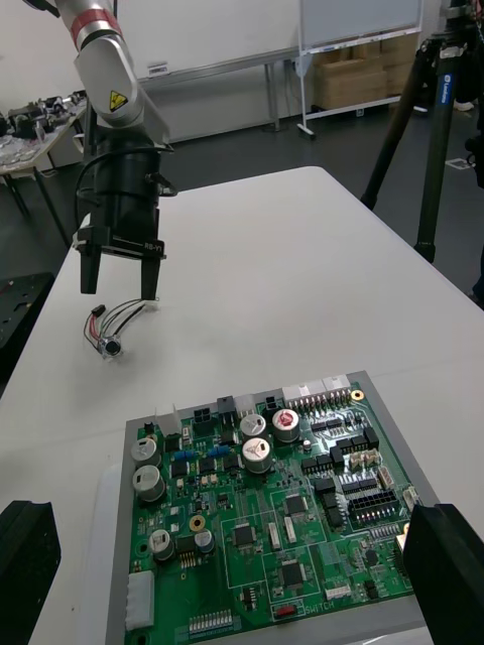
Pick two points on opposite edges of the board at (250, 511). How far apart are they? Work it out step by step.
True size ≈ 17.1 cm
Endpoints: (131, 536), (408, 479)
Size in pixels = √((408 - 131)² + (536 - 479)²) = 283 px
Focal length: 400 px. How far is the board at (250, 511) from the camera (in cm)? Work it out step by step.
Depth = focal length × true size / size in pixels = 400 × 17.1 / 283 = 24.2 cm
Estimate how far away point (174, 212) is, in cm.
108.6
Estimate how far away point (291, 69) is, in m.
4.30
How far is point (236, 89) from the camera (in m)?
4.39
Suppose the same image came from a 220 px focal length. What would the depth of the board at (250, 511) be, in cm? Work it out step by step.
Depth = focal length × true size / size in pixels = 220 × 17.1 / 283 = 13.3 cm
